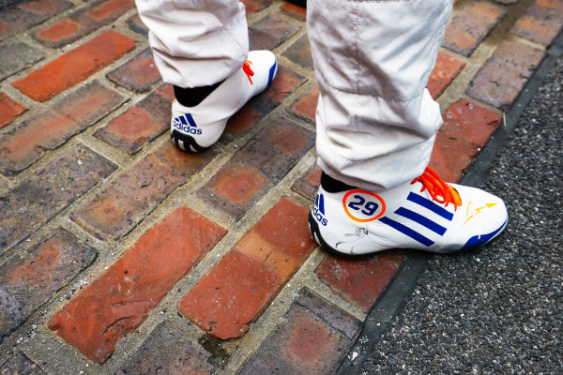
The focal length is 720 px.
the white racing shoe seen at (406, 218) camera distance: 89.1 centimeters
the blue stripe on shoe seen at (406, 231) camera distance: 89.9 centimeters
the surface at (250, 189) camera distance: 99.4 centimeters
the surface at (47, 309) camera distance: 87.3 centimeters
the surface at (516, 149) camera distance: 104.0 centimeters
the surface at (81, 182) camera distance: 99.8 centimeters
